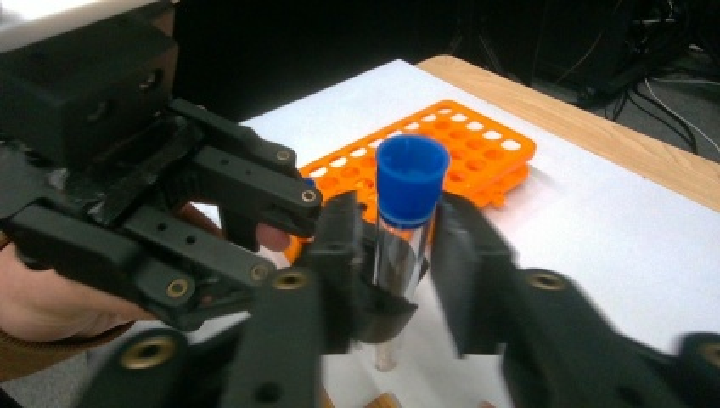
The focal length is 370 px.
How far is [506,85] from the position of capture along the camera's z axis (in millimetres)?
542

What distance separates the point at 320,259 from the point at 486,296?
0.03 m

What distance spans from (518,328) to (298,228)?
0.301 feet

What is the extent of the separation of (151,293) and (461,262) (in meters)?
0.08

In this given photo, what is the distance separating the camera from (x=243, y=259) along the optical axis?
10.9 cm

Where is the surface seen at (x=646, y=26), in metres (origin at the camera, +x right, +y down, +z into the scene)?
(1.088, -0.672, 1.390)

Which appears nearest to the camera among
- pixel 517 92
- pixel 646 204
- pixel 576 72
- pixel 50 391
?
pixel 646 204

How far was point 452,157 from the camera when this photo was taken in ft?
1.14

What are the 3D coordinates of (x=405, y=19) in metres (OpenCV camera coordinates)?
(0.158, -0.637, 1.274)

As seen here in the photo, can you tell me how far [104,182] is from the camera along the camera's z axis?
113mm

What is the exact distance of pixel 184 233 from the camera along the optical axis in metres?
0.11

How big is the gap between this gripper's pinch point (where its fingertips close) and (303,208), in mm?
33

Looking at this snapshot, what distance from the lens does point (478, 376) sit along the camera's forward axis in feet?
0.80

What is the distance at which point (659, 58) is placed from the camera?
5.135ft

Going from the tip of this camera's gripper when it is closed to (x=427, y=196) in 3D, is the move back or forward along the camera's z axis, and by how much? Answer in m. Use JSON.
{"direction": "back", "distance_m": 0.044}

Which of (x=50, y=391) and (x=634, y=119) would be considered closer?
(x=50, y=391)

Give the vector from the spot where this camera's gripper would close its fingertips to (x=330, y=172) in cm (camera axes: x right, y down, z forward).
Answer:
(-3.6, -3.5, 23.0)

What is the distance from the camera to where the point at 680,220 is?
0.31m

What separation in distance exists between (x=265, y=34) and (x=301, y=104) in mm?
422

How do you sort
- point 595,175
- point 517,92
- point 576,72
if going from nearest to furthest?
point 595,175 → point 517,92 → point 576,72

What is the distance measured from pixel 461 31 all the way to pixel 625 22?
565mm

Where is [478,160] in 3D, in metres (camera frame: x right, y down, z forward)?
(0.106, -0.038, 0.329)

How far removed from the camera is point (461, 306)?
7.8cm

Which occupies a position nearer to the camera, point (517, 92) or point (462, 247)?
point (462, 247)

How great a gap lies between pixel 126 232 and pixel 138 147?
3.3cm

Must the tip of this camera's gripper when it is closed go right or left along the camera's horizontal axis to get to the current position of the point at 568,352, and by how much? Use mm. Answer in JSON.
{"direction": "right", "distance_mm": 20}

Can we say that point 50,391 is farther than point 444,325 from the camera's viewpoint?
Yes
